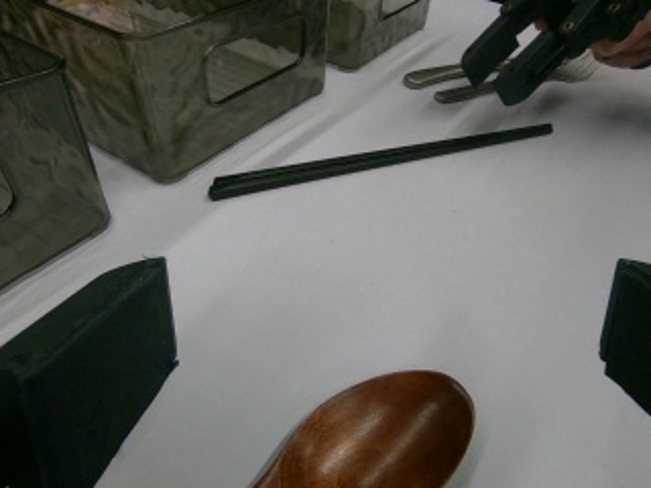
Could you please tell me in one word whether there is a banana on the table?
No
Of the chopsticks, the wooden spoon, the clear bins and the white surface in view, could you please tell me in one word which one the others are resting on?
Surface
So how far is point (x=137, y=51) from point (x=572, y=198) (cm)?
24.4
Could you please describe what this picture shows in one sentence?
A gripper's dark jaws frame a white surface holding a shiny brown wooden spoon, dark chopsticks, metal utensils and translucent grey bins, with another black gripper-like device at the upper right.
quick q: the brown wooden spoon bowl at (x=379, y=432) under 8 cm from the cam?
nope
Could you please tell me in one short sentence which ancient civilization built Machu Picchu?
The Inca civilization built Machu Picchu.
